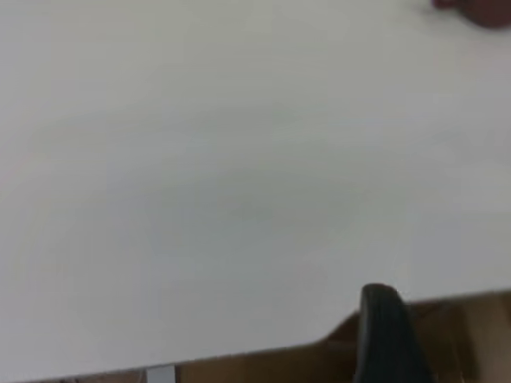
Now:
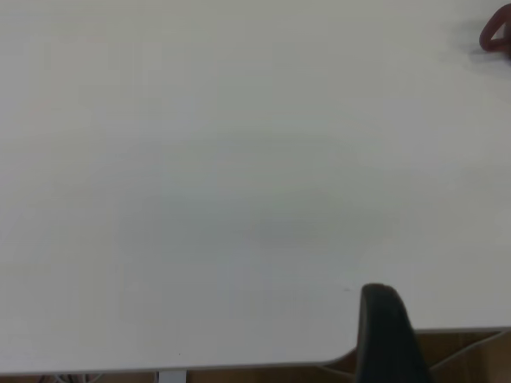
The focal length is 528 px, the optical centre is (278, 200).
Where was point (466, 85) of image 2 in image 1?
[422, 47]
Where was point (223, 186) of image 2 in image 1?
[184, 174]
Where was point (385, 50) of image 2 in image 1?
[338, 17]
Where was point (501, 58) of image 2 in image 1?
[455, 15]
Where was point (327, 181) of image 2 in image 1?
[290, 159]
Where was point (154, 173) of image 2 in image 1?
[110, 167]
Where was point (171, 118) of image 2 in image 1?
[123, 108]
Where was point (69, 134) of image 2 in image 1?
[16, 134]
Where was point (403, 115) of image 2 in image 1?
[361, 83]
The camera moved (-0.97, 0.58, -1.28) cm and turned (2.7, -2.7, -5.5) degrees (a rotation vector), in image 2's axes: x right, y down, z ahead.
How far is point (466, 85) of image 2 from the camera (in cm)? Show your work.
In image 1: (422, 47)
Lens distortion: small
Corrected for the turn = (422, 47) rotated by (-2.7, 2.7, 5.5) degrees = (460, 87)
Shift in x = 460 - 466 = -6 px, too small to triangulate
Depth by eye: about 58.3 cm
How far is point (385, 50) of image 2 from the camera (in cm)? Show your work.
In image 1: (338, 17)
Lens distortion: small
Corrected for the turn = (338, 17) rotated by (-2.7, 2.7, 5.5) degrees = (378, 51)
Shift in x = 378 - 385 = -7 px, too small to triangulate
Depth by eye: about 60.5 cm
